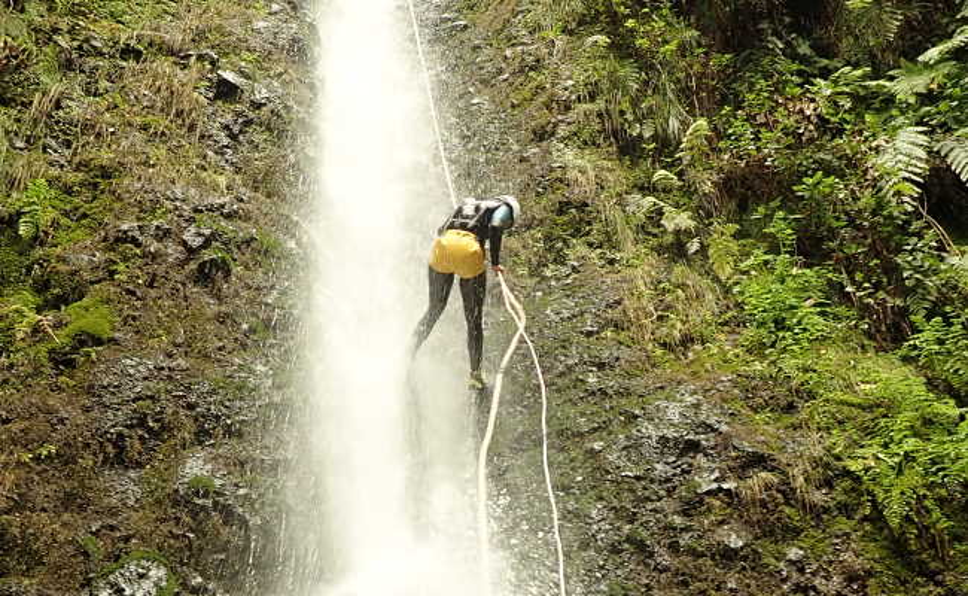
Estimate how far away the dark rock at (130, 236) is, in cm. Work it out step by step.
Edge pixels: (116, 235), (143, 235)
Physical span ≈ 26.5 cm
Span in the image = 143 - 116 = 27 px
Focal length ≈ 680 px
Distance from the camera = focal length × physical span / span in the image = 680 × 26.5 / 27 = 667.4 cm
